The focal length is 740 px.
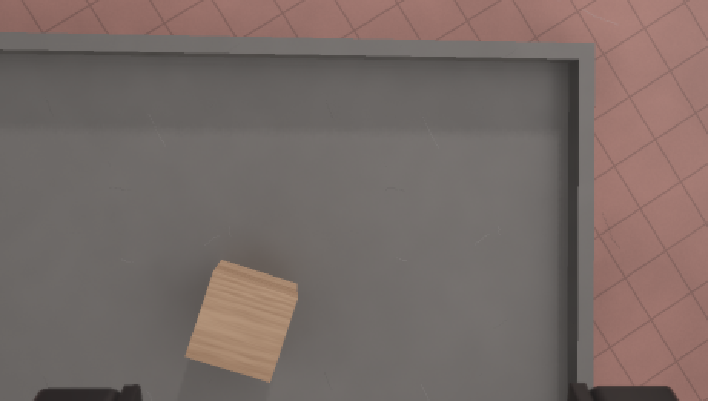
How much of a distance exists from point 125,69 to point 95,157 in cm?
3.7

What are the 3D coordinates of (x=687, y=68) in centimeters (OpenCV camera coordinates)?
(14.3, -5.7, 31.5)

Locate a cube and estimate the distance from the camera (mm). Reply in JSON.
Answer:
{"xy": [243, 320], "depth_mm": 268}

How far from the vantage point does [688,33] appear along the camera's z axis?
314 mm

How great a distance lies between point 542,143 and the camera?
1.009 feet

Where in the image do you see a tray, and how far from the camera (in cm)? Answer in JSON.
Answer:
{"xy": [258, 165], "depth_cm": 29.7}

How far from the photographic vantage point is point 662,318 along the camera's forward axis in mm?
319

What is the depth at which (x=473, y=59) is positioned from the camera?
296 mm

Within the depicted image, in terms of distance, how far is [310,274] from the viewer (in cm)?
30.2

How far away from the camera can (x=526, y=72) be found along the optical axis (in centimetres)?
30.5

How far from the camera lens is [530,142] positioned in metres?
0.307

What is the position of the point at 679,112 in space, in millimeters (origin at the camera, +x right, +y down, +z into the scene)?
(140, -38, 315)

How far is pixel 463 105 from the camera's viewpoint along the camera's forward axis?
0.996ft
